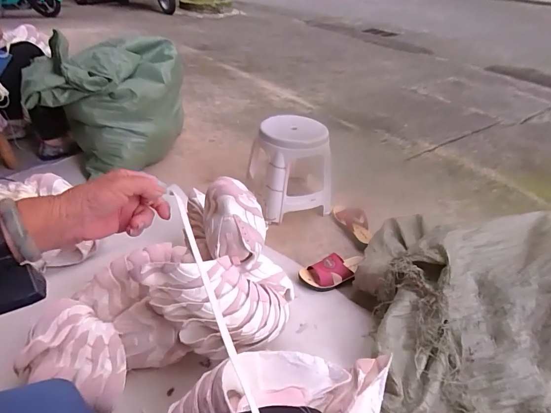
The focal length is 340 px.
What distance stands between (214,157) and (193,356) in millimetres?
956

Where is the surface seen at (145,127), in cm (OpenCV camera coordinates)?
(-50.3, -30.7, 131.8)

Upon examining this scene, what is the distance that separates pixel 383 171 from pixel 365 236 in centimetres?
62.5

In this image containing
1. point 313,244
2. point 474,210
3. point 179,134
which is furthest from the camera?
point 179,134

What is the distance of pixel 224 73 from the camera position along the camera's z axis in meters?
2.697

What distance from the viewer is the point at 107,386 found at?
621 millimetres

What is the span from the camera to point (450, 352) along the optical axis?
0.759m

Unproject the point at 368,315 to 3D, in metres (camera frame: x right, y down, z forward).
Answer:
(0.250, 0.295, 0.918)

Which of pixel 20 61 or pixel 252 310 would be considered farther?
pixel 20 61

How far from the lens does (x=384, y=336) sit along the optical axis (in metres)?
0.779

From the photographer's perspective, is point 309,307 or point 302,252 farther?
point 302,252

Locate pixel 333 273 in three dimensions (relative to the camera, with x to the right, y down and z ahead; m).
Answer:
(0.168, 0.194, 0.980)

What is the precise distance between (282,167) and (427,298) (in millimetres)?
586

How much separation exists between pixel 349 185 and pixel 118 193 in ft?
4.629

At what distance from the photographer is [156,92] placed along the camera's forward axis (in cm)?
132.0

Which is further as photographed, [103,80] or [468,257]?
[103,80]

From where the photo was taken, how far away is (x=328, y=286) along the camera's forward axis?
3.237 ft

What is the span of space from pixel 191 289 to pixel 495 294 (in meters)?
0.700

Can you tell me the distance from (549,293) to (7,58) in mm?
1801

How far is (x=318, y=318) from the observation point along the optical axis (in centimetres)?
90.7

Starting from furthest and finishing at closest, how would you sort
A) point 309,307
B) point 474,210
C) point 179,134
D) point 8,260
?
point 179,134
point 474,210
point 309,307
point 8,260

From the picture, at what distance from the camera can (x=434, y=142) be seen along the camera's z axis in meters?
1.879

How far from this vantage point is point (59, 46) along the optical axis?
3.791 ft
